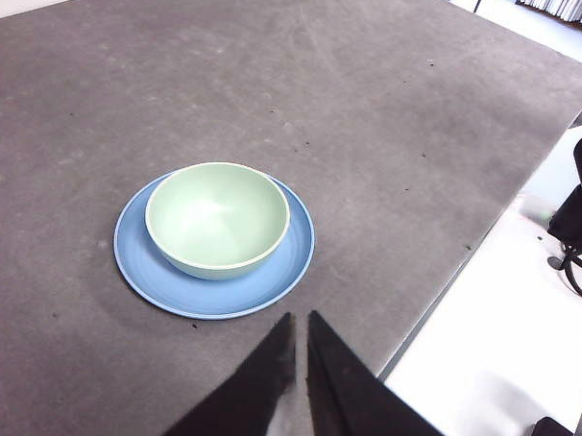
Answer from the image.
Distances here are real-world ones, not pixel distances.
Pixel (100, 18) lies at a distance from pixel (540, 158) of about 74.3 cm.
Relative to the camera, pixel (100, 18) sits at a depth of 75.2 cm.
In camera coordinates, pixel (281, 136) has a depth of 60.5 cm.
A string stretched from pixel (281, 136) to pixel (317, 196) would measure 11.9 cm.
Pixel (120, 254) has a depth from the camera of 44.0 cm.
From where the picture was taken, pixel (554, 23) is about 290.5 cm away.
